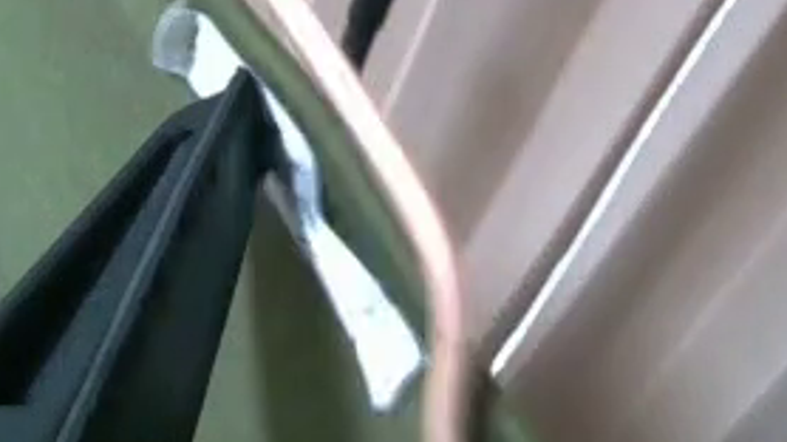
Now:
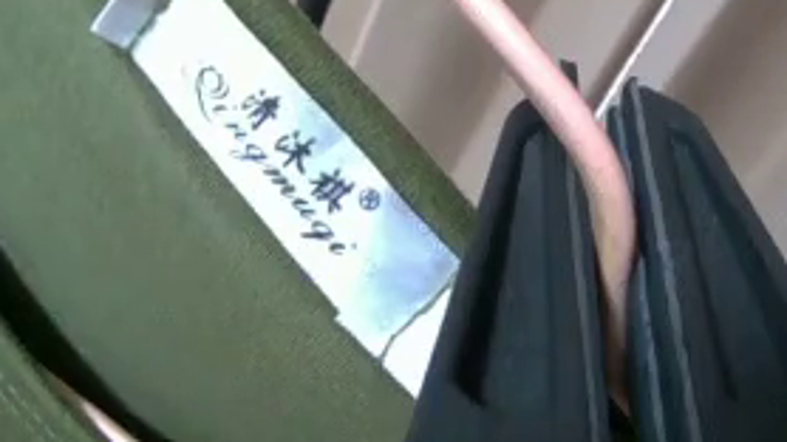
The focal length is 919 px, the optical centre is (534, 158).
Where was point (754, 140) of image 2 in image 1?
[781, 186]
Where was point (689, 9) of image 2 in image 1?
[716, 59]
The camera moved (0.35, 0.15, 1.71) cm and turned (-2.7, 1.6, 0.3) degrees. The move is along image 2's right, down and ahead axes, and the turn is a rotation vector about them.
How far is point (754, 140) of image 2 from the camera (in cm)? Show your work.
Same point in image 1: (781, 186)
Lens distortion: small
Corrected for the turn = (781, 186) rotated by (2.7, -1.6, -0.3) degrees = (754, 141)
Disparity in y = 141 − 140 = 1 px, too small to triangulate
Depth by eye ≈ 62.7 cm
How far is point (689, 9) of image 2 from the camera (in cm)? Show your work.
Same point in image 1: (716, 59)
Lens distortion: small
Corrected for the turn = (716, 59) rotated by (2.7, -1.6, -0.3) degrees = (690, 15)
Disparity in y = 15 − 9 = 6 px, too small to triangulate
Depth by eye ≈ 62.2 cm
